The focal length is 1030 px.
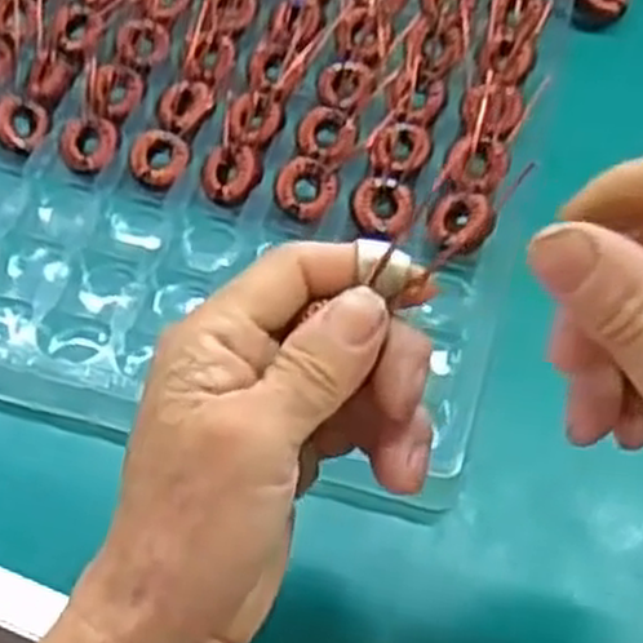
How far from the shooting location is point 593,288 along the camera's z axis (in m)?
0.260

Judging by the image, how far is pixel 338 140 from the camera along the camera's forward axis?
471 mm

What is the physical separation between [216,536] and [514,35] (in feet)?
1.083

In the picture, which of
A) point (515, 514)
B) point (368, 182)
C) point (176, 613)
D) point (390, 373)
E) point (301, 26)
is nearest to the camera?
point (176, 613)

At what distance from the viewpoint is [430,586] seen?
395 mm

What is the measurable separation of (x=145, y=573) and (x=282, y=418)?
0.055 m

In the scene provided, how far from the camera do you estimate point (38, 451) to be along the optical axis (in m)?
0.395

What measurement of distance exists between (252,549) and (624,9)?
38.5 cm

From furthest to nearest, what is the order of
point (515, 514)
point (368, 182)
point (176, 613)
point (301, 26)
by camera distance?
point (301, 26) → point (368, 182) → point (515, 514) → point (176, 613)

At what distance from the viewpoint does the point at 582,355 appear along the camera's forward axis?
0.929 ft

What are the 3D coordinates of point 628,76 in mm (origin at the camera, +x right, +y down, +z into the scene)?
(148, -118, 530)

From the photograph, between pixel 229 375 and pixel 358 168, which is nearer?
pixel 229 375

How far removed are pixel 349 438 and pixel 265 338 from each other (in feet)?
0.172

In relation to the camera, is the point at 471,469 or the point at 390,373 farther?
the point at 471,469

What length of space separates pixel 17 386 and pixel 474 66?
0.256m

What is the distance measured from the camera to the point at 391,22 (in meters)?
0.508

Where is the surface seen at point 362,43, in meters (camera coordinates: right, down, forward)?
(0.018, -0.130, 0.503)

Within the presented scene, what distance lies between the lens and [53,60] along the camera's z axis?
49.6cm

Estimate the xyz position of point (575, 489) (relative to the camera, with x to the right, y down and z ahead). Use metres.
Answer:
(0.095, 0.063, 0.391)

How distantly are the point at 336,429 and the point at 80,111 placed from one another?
0.232 m

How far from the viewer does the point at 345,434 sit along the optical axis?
32.6 centimetres

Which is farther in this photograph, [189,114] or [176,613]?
[189,114]

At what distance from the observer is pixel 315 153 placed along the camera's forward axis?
466 mm
